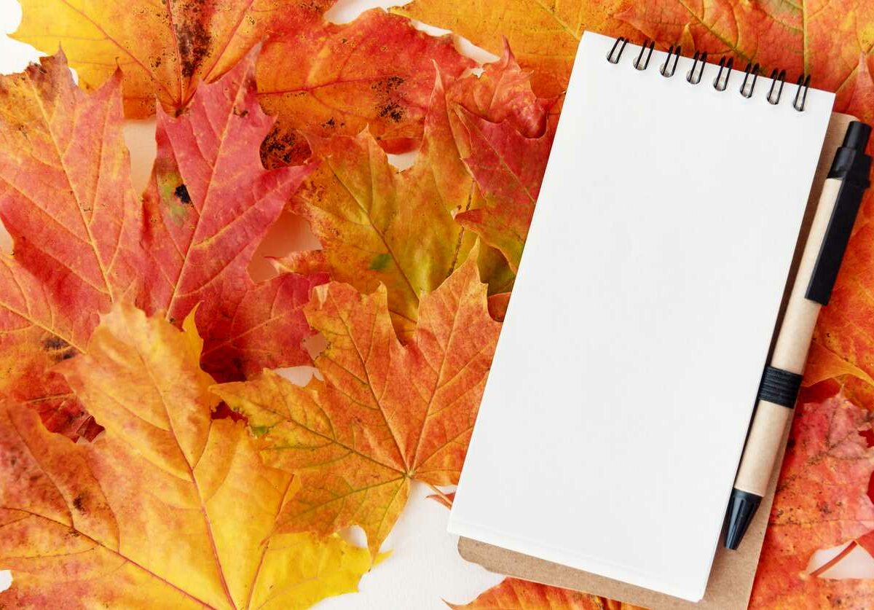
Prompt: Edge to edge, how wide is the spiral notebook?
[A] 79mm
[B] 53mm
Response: A

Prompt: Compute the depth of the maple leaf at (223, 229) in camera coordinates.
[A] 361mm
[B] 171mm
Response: A

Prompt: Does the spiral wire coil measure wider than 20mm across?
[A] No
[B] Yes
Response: A

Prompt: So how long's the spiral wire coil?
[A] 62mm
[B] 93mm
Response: A

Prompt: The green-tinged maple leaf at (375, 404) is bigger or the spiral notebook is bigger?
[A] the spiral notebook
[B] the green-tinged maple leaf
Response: A

